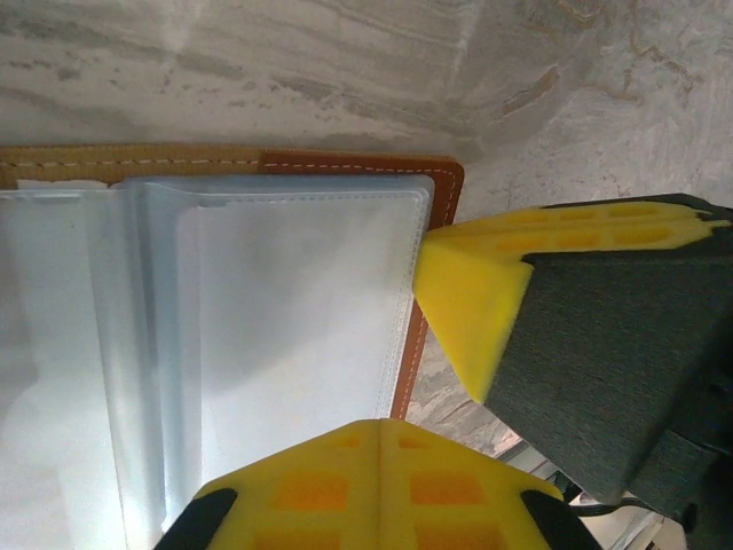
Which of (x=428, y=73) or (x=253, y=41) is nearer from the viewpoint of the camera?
(x=253, y=41)

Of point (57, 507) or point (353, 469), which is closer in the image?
point (353, 469)

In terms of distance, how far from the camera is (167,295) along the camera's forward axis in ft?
0.290

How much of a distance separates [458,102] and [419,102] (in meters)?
0.014

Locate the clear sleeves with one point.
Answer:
(299, 298)

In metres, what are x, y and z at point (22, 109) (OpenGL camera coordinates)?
(-0.055, 0.026, -0.070)

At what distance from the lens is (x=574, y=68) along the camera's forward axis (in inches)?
5.54

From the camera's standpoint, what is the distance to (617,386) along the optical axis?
3.31 inches

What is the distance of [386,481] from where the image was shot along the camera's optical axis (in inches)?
2.55

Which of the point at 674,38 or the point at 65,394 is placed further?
the point at 674,38

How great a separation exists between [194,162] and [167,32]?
23 mm

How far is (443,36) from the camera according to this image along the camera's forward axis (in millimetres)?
108

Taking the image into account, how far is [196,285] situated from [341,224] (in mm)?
33

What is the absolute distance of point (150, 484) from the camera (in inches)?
4.39

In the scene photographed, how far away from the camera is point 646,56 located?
16.0 centimetres

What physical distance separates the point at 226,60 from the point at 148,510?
0.363 ft

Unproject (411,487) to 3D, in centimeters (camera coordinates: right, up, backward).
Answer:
(0.6, -3.1, -6.5)

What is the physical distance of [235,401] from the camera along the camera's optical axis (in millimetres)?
106
